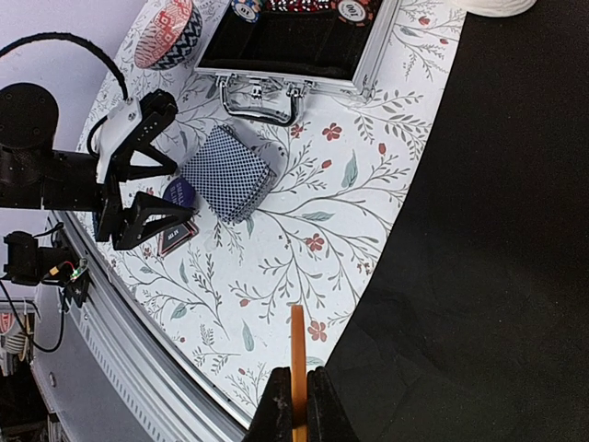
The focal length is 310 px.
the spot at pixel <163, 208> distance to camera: 27.8 centimetres
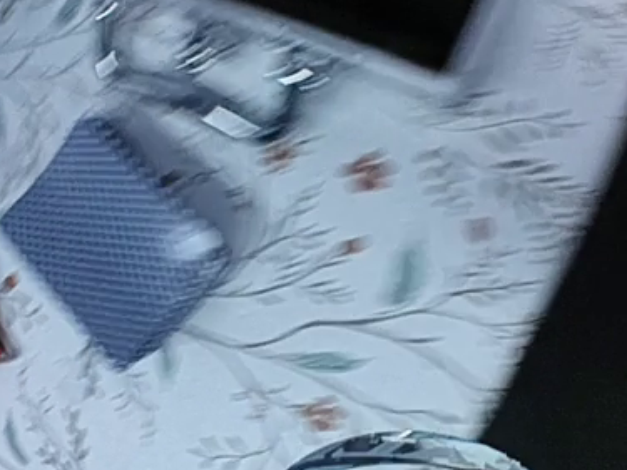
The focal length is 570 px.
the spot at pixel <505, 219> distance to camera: 20.4 centimetres
